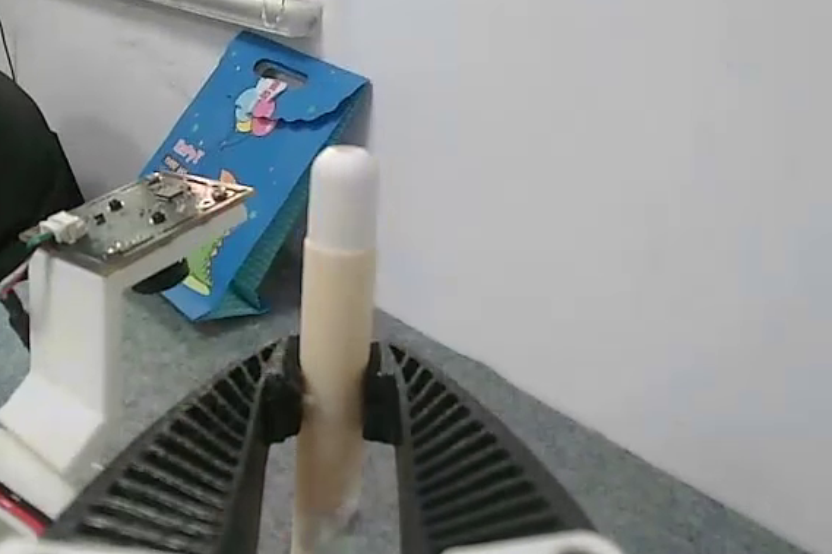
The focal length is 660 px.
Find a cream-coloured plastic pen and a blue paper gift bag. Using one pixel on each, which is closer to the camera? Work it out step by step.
Cream-coloured plastic pen: at (337, 300), depth: about 11.7 cm
Blue paper gift bag: at (255, 168), depth: about 59.7 cm
Depths: 11.7 < 59.7
Closer: cream-coloured plastic pen
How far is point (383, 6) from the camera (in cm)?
55.7
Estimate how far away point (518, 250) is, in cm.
52.1
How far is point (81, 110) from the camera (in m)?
0.931
